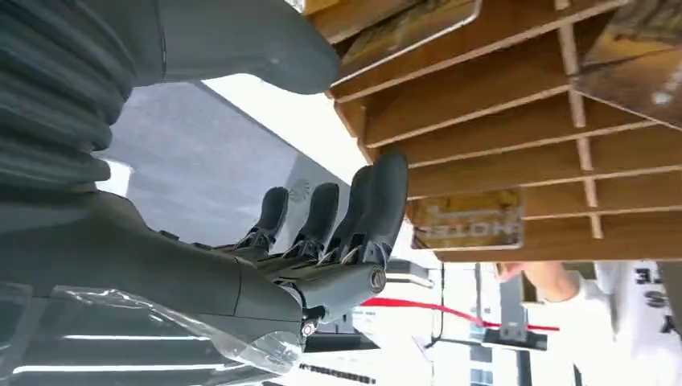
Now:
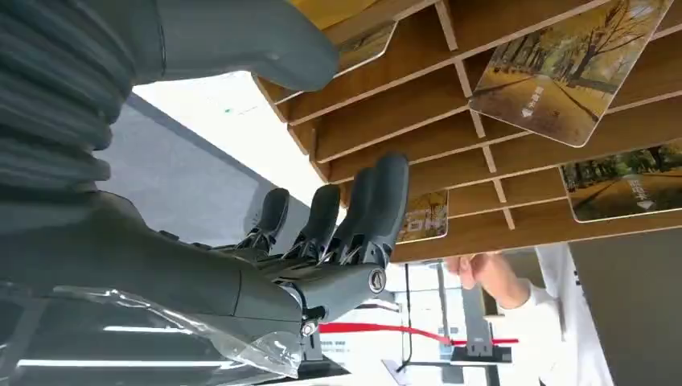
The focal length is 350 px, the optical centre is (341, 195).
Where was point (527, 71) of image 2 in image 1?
[669, 39]
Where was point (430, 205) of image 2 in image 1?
[500, 205]
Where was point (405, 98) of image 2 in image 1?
[481, 74]
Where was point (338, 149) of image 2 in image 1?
[391, 133]
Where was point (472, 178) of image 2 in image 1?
[558, 175]
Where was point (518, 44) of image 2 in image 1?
[655, 2]
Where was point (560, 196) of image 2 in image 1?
[673, 205]
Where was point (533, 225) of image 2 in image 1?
[628, 235]
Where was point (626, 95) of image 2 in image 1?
out of view
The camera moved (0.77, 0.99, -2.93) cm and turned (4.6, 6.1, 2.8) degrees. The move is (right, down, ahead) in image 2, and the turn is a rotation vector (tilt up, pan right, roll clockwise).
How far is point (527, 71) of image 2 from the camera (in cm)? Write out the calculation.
Same point in image 1: (669, 39)
Lens distortion: small
Without the rotation = (669, 39) rotated by (-4.6, -6.1, -2.8) degrees = (590, 70)
Parallax in x = 590 - 527 = 63 px
Pixels from centre = 590 - 341 = 249 px
Depth = (focal length × move right - pixels from centre × move ahead) / parallax = (350 × 0.77 - 249 × (-2.93)) / 63 = (269.5 - (-729.57)) / 63 = 999.07 / 63 = 15.9 cm
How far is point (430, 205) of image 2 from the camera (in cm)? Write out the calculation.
Same point in image 1: (500, 205)
Lens distortion: small
Without the rotation = (500, 205) rotated by (-4.6, -6.1, -2.8) degrees = (459, 226)
Parallax in x = 459 - 430 = 29 px
Pixels from centre = 459 - 341 = 118 px
Depth = (focal length × move right - pixels from centre × move ahead) / parallax = (350 × 0.77 - 118 × (-2.93)) / 29 = (269.5 - (-345.74)) / 29 = 615.24 / 29 = 21.2 cm
